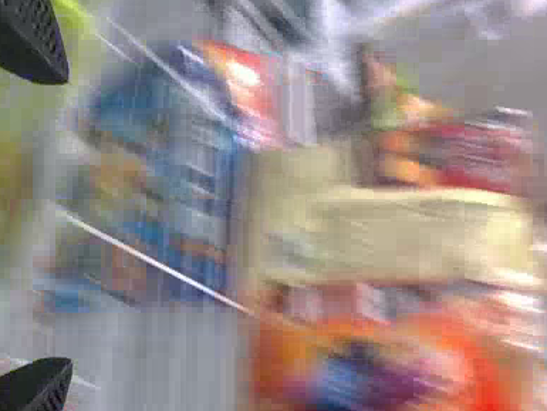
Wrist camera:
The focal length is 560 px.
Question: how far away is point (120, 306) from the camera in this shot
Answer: 50 cm

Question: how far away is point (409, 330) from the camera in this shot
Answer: 35 cm

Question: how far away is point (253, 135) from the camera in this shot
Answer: 55 cm

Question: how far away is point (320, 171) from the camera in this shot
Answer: 43 cm

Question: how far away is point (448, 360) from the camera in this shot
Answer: 33 cm

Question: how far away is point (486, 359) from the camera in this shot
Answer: 32 cm

